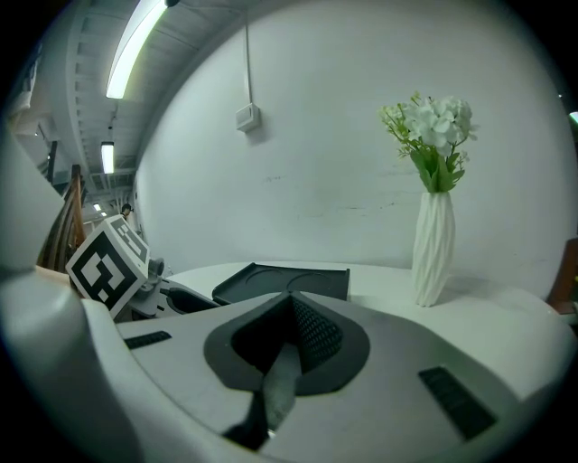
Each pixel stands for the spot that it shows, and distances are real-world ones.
Please give distance of the point at (x=234, y=151) from the point at (x=386, y=307).

approx. 29.6 inches

Please give distance of the point at (x=194, y=197) from the point at (x=298, y=229).

approx. 29.1 inches

Please give distance of the point at (x=305, y=204) from the point at (x=305, y=221).

approx. 2.2 inches

between the point at (x=386, y=307) and the point at (x=188, y=185) which is further from camera

the point at (x=188, y=185)

I want to know how far the point at (x=194, y=197) is from the camera.

approx. 30.3 inches

